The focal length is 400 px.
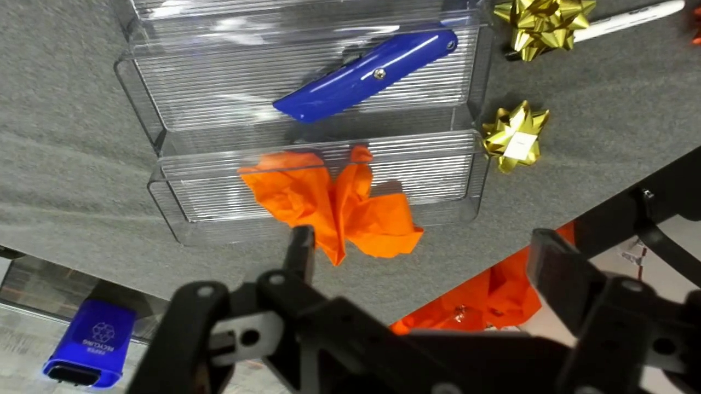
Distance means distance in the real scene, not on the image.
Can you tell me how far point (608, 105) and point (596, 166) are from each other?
0.077 m

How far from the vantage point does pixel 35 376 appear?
2057 mm

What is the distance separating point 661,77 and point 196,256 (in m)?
0.524

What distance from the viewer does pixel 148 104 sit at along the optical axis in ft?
1.022

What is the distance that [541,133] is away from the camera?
0.397 m

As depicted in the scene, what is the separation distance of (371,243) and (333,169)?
68 mm

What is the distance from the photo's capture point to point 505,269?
137.7cm

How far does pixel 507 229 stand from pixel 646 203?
568 mm

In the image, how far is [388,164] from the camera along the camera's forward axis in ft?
1.046

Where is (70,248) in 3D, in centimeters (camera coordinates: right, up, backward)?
(-33.2, -5.8, -47.6)

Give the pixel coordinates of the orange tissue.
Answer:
(342, 219)

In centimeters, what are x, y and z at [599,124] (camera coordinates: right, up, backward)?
(24.3, 7.3, -39.3)

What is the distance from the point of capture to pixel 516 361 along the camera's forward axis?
0.286ft

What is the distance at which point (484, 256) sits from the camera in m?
0.535

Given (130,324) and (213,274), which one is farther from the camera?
(130,324)

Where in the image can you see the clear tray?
(207, 98)

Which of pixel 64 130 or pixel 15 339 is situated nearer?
pixel 64 130

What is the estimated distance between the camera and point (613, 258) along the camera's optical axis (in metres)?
1.479

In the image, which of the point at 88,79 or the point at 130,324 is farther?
the point at 130,324
